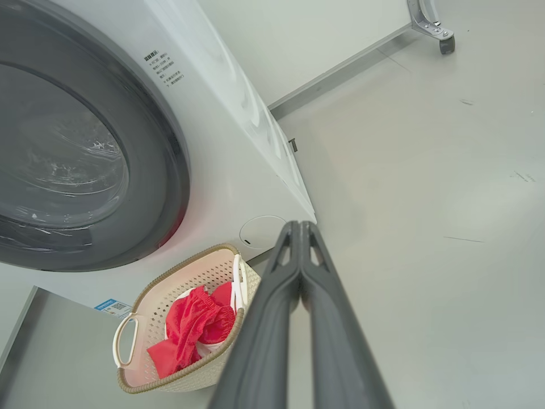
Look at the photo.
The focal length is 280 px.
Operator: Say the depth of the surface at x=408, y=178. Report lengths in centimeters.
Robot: 60.8 centimeters
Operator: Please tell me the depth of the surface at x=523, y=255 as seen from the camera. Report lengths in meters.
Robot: 0.392 meters
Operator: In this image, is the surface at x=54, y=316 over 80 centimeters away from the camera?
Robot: yep
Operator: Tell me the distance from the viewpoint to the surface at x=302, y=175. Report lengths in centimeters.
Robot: 82.0 centimeters
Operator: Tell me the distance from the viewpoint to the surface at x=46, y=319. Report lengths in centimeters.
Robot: 110.4 centimeters
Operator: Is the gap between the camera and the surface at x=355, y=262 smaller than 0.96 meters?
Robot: yep
